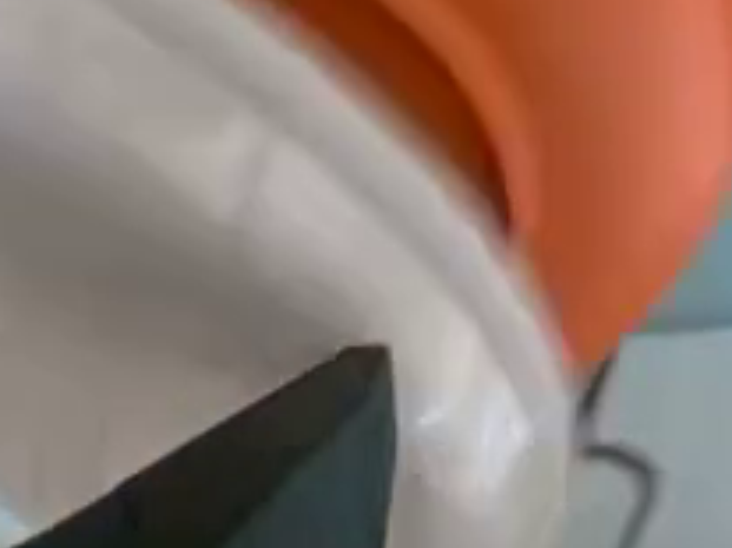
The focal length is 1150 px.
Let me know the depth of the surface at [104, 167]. 103mm
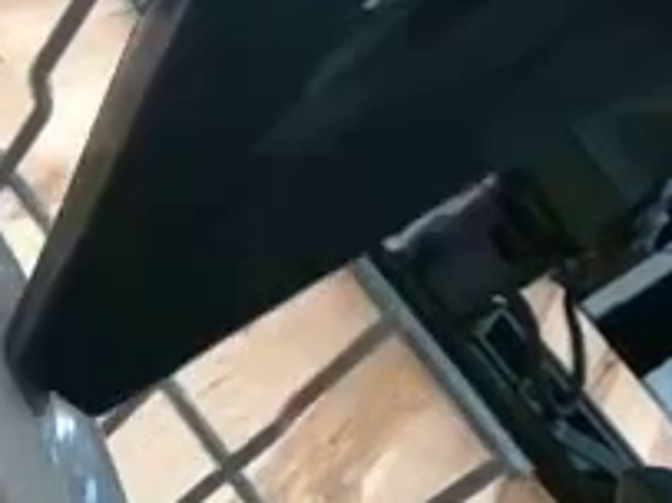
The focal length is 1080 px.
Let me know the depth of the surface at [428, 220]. 591mm
